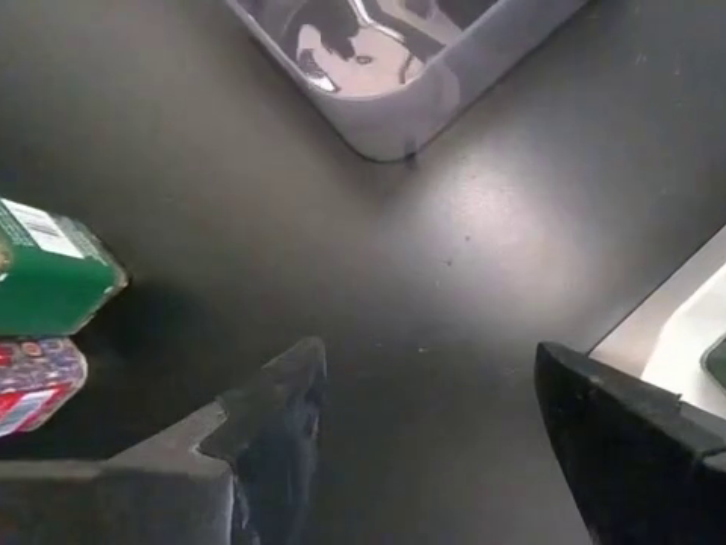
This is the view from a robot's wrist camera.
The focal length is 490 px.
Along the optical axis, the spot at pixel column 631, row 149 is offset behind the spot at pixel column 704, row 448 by 0.168 meters.
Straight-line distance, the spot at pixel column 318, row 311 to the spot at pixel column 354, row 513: 0.096 meters.
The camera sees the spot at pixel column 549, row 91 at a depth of 0.235 meters.
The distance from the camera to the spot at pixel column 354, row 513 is 0.228 meters.
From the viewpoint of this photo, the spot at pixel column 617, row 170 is 0.227 meters away.
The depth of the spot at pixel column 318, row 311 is 0.240 meters.
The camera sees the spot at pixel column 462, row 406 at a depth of 0.226 meters.
